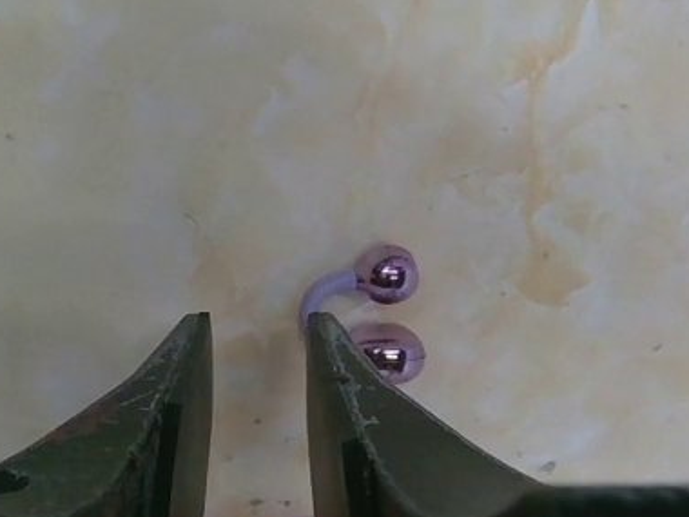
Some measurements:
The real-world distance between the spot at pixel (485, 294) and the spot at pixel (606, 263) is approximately 0.035 m.
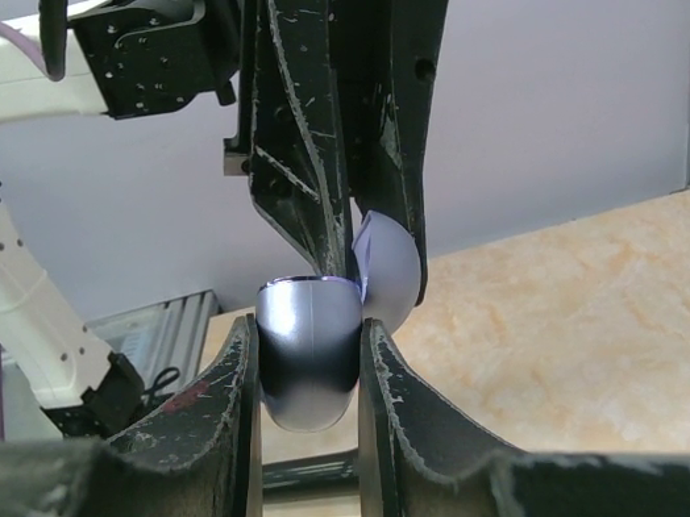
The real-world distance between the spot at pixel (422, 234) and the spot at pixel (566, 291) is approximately 0.533 m.
